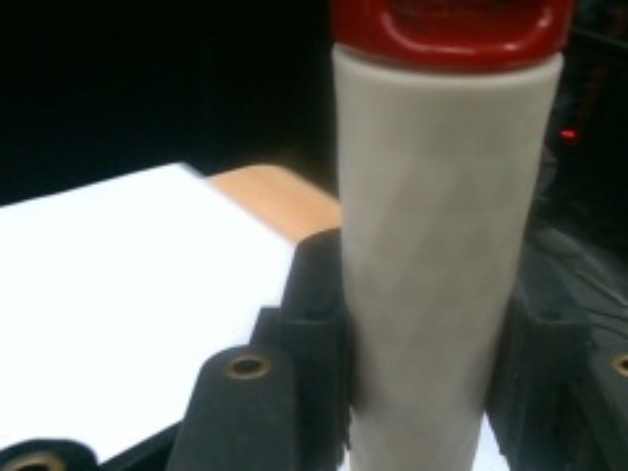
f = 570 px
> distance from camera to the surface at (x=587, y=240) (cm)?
172.6 cm
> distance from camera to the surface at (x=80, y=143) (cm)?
113.7 cm
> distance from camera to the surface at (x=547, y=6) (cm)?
6.0 cm
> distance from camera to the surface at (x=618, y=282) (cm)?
157.9 cm
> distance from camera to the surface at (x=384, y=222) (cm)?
7.1 cm
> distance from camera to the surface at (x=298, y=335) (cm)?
7.9 cm
